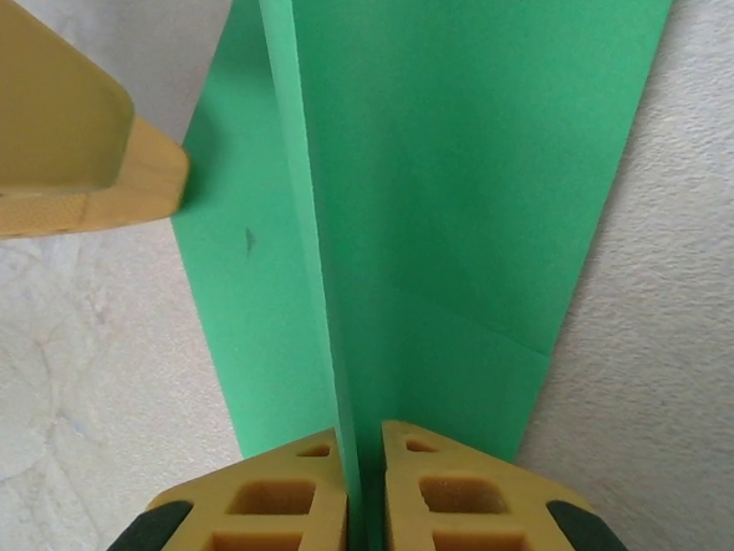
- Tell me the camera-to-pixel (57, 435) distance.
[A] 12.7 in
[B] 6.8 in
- B
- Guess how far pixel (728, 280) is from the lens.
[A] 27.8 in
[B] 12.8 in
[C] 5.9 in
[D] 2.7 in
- D
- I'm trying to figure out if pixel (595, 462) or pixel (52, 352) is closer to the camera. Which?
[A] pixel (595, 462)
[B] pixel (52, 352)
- A
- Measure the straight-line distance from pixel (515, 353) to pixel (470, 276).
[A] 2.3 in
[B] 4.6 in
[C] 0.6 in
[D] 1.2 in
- C
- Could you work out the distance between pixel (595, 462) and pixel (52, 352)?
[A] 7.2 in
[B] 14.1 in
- A
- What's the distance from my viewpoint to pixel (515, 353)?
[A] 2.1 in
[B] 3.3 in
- B
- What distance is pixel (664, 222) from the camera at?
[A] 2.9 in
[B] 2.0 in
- A
